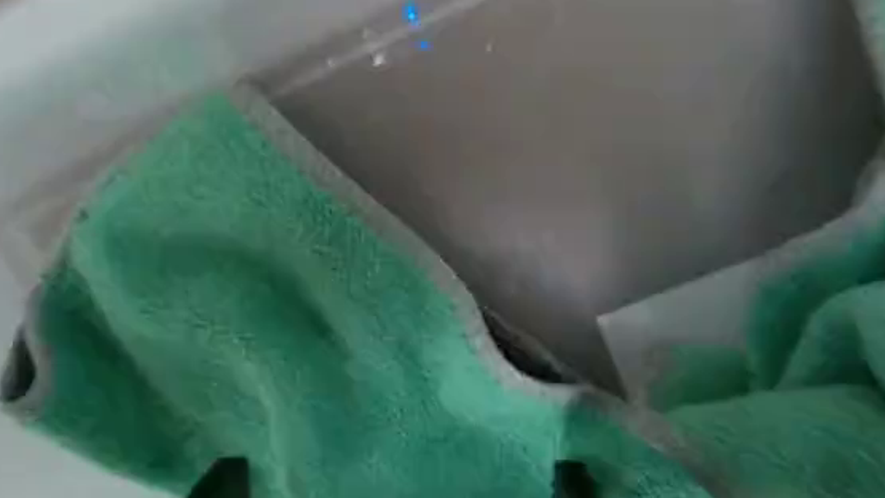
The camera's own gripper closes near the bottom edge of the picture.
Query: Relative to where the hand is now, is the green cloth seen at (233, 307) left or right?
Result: left
